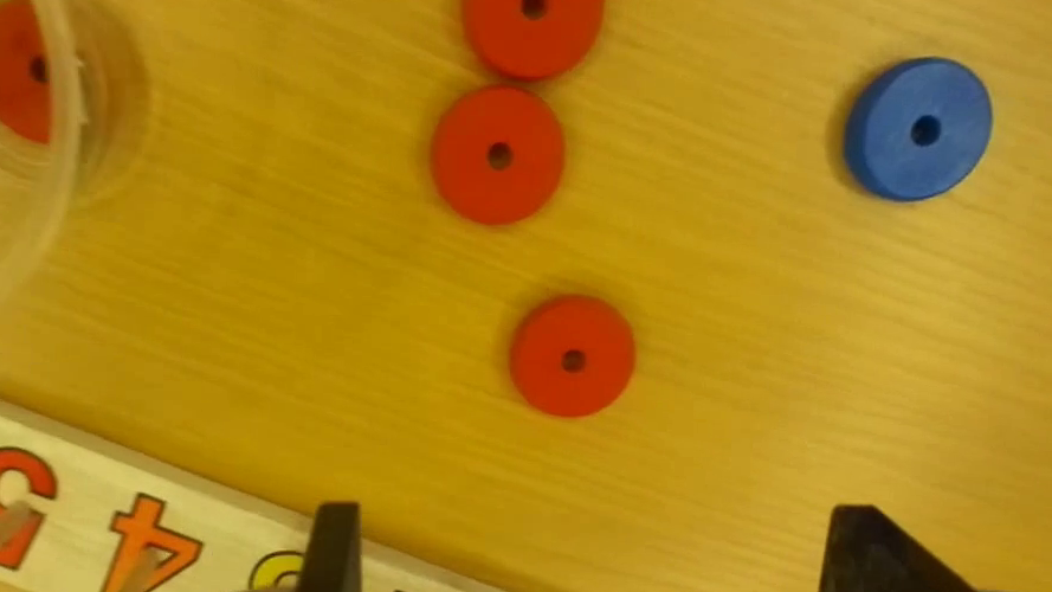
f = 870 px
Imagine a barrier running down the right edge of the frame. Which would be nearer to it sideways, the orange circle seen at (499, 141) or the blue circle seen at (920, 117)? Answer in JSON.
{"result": "the blue circle"}
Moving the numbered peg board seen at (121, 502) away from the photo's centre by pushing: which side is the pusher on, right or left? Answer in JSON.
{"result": "right"}
